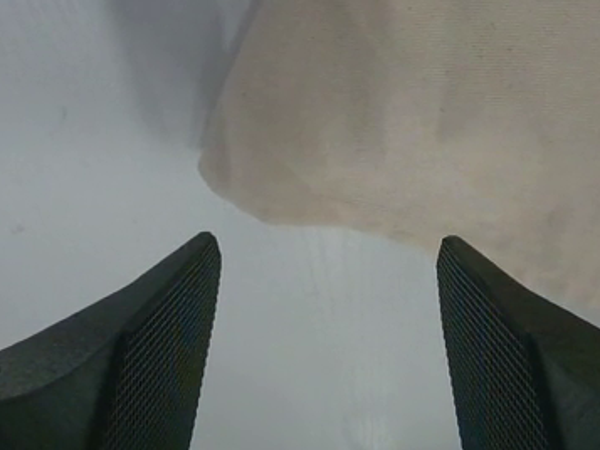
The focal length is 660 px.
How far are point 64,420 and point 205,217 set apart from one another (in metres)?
0.126

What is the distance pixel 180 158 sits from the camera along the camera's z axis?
17.5 cm

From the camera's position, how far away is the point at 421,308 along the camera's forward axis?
0.226m

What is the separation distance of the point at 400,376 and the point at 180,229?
117mm

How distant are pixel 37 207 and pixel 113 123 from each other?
44mm

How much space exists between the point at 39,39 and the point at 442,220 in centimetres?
11.6

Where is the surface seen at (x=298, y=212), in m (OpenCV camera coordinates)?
(0.000, -0.004, 0.190)

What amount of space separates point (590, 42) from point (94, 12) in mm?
110

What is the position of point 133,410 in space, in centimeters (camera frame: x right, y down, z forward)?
(-2.3, 2.5, 9.3)

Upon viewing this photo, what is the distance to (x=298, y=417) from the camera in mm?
297

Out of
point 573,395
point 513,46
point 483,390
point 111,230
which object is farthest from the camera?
point 111,230

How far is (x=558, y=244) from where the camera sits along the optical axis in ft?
0.645

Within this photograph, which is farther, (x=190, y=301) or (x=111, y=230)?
(x=111, y=230)

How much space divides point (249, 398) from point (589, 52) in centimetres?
20.0

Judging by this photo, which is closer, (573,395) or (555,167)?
(573,395)

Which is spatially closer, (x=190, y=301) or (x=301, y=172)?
(x=190, y=301)

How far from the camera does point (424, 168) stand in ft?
0.570

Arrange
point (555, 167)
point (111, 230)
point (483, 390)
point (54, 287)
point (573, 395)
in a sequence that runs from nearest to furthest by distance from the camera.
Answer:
1. point (573, 395)
2. point (483, 390)
3. point (555, 167)
4. point (111, 230)
5. point (54, 287)

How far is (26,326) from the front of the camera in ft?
0.805

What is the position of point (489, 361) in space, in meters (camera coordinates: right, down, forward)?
(0.030, 0.022, 0.106)

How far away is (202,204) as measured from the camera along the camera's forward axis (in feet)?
0.619

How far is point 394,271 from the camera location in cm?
21.0

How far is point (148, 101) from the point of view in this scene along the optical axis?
160 millimetres
